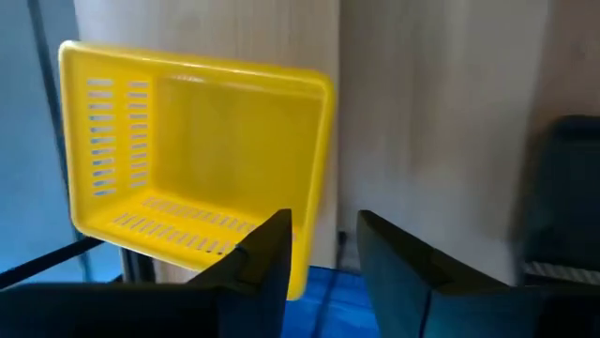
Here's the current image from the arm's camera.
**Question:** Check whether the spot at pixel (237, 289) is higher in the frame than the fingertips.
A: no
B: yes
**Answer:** A

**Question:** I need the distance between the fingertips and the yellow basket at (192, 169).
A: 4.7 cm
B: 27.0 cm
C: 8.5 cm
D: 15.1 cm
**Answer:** D

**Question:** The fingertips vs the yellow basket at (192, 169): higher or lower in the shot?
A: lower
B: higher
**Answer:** A

